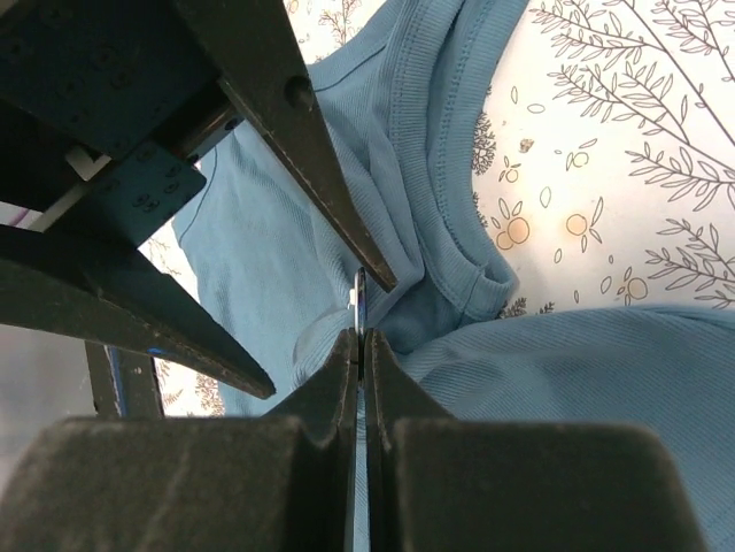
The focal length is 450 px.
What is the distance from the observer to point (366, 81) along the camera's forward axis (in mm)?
240

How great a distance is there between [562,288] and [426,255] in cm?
6.0

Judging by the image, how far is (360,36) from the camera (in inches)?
9.64

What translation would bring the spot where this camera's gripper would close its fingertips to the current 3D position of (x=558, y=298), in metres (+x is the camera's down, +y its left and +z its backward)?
(-0.012, -0.082, -0.040)

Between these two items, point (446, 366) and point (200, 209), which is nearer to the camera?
point (446, 366)

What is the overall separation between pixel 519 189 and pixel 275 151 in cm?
11.8

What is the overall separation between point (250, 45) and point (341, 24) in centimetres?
18.0

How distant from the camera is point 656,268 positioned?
16.8 cm

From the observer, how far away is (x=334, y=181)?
135 mm

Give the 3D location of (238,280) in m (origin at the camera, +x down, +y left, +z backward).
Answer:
(-0.001, 0.089, -0.309)

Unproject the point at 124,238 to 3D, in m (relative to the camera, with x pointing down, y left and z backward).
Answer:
(-0.015, 0.086, -0.159)

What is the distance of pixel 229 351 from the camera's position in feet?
0.523

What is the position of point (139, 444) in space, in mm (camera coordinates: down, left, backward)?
(12, 17, -33)

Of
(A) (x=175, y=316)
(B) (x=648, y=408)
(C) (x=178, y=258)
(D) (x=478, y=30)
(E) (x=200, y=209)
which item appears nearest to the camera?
(A) (x=175, y=316)

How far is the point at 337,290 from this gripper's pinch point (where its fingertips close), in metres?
0.028

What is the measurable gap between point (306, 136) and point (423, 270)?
9.8 centimetres

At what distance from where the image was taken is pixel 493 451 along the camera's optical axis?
0.033 m

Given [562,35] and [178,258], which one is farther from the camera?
[178,258]

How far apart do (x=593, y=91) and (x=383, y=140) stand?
92mm

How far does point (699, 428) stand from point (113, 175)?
8.38 inches

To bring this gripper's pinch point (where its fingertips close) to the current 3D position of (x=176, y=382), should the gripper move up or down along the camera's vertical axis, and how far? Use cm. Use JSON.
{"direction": "down", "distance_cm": 6.3}

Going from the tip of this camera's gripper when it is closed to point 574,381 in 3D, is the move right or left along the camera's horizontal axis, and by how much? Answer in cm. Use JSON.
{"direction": "right", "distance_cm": 8.6}

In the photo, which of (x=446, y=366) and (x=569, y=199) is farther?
(x=446, y=366)

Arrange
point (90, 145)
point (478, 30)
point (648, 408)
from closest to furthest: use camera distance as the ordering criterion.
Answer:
point (90, 145) < point (648, 408) < point (478, 30)

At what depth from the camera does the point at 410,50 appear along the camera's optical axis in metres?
0.211

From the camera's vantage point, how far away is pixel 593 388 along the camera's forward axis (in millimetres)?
181

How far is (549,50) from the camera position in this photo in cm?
18.9
